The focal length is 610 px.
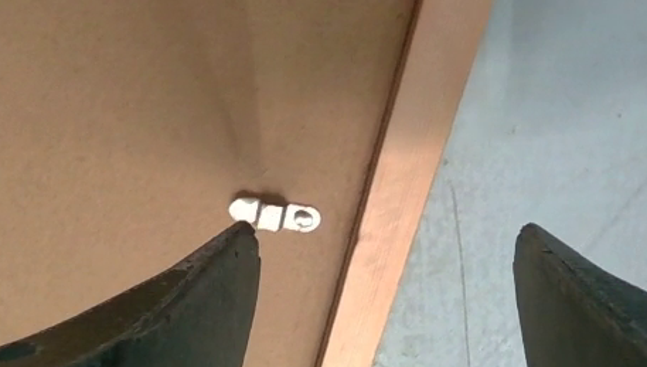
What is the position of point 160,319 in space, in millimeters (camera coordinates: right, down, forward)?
(-23, 20, 92)

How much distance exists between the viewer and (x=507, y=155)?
6.52 inches

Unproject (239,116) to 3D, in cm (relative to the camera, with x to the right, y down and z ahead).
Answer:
(-2.1, -1.7, 15.8)

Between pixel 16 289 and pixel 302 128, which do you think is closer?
pixel 302 128

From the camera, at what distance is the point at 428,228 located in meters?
0.18

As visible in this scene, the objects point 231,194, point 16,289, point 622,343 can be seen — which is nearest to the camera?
point 622,343

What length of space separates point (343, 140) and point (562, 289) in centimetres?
7.3

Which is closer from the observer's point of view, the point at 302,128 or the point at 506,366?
the point at 302,128

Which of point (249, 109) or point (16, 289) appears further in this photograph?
point (16, 289)

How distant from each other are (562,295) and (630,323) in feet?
0.07

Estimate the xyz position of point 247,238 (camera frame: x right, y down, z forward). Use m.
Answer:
(-0.017, 0.012, 0.140)

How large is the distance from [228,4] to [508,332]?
0.14 meters

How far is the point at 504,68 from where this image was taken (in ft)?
0.50

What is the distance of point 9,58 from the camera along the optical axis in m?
0.15

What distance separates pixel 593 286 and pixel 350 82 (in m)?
0.08

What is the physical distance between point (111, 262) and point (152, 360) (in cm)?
10.7

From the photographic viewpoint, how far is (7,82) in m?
0.16

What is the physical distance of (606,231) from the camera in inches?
6.95

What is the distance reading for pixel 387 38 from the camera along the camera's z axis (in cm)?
14.4

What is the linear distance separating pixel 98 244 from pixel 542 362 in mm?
126

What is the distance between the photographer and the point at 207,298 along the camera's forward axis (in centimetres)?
11.0

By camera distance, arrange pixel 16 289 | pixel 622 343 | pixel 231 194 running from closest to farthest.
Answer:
pixel 622 343, pixel 231 194, pixel 16 289

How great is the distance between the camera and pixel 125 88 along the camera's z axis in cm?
15.6
